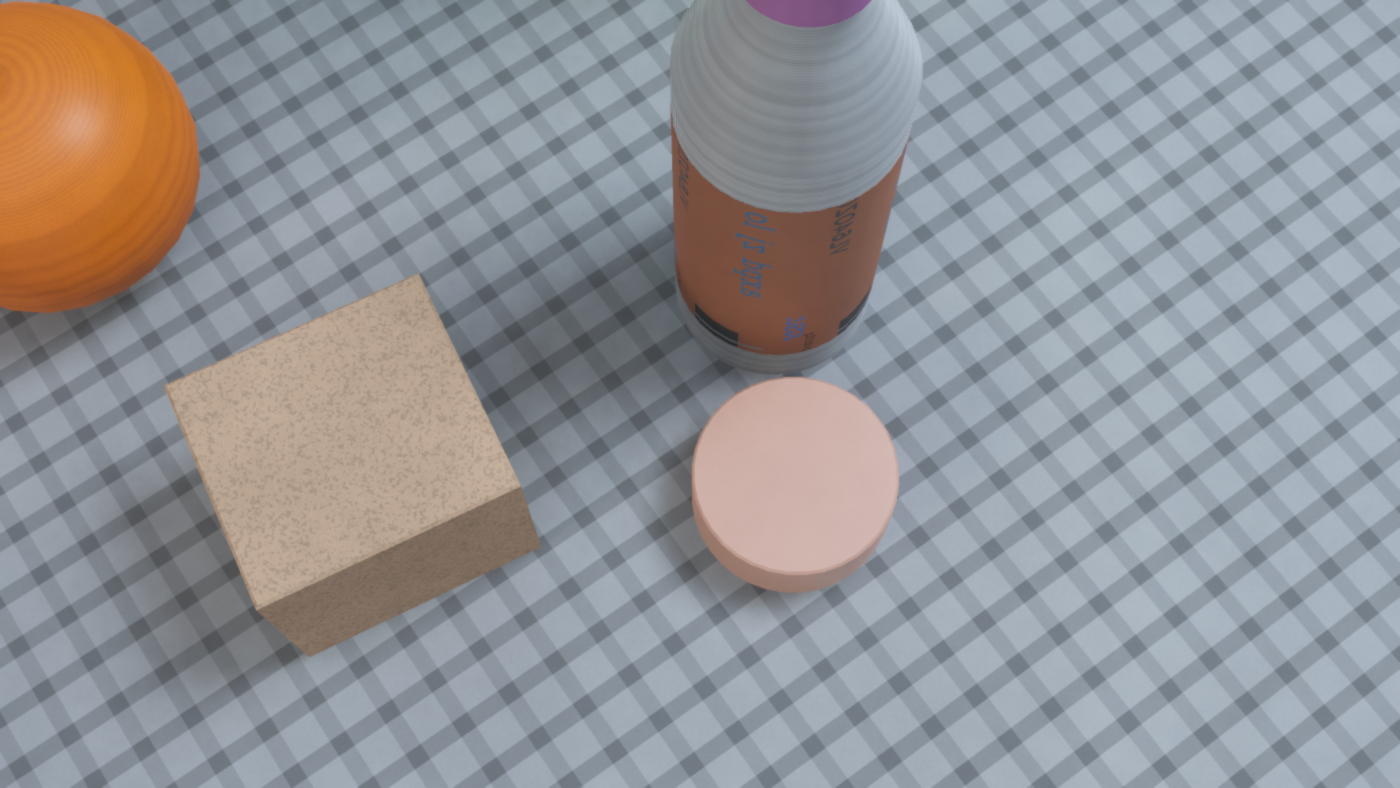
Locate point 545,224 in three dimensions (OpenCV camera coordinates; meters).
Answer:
(-0.044, -0.048, 0.467)

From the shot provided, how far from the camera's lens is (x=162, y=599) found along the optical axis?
1.410 feet

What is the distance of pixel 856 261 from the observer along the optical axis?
39.7 centimetres

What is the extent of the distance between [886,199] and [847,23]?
6.7 centimetres

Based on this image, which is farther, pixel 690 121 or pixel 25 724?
pixel 25 724

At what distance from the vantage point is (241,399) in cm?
38.9

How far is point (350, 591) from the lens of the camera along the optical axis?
39.2cm

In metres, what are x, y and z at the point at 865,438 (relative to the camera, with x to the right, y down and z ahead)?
(0.042, 0.011, 0.424)

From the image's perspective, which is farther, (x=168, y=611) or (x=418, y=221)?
(x=418, y=221)

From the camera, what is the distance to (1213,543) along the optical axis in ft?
1.430

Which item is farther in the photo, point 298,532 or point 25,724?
point 25,724

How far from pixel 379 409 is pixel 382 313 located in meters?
0.024

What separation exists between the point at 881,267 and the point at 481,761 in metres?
0.172

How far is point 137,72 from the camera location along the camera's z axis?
16.40 inches

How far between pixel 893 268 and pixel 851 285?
55 millimetres

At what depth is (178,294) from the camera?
45.9 centimetres

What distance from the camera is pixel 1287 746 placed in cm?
41.8
